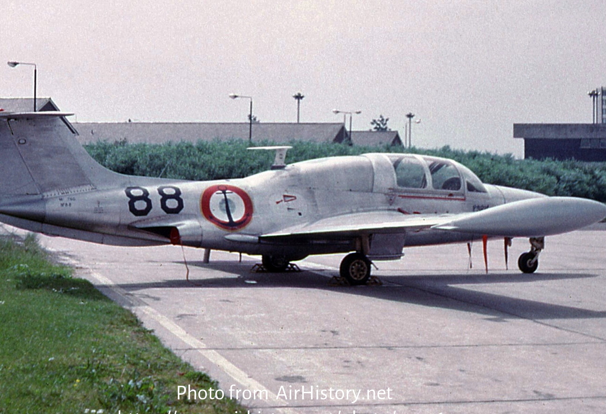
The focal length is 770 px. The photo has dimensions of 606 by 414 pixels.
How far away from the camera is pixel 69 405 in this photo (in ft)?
19.8

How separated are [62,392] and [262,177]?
32.1ft

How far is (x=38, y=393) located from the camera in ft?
20.4

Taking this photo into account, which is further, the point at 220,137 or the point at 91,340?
the point at 220,137

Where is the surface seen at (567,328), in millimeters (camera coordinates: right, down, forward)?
(3632, 1669, 10708)

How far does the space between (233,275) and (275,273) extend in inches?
38.5

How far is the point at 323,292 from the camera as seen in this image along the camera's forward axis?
550 inches

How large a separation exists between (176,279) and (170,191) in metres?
2.01

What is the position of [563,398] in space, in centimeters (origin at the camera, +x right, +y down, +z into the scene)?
(231, 170, 693)

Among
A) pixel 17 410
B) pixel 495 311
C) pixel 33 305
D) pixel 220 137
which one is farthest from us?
pixel 220 137

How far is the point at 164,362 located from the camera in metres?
7.70

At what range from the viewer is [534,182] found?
49.0 m

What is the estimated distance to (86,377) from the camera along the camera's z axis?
685 centimetres

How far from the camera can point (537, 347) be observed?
9.28 meters

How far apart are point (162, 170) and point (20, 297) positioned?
34654 mm

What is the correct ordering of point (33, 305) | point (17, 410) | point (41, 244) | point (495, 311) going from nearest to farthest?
point (17, 410) → point (33, 305) → point (495, 311) → point (41, 244)

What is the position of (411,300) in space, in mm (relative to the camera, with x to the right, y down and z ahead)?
(1853, 1599, 13297)

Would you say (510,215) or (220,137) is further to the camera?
(220,137)

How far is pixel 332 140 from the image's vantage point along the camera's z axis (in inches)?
2760

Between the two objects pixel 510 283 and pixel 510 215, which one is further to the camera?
pixel 510 283

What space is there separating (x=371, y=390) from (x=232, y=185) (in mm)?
8674

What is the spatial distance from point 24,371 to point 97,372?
647mm

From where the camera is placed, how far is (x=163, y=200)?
565 inches
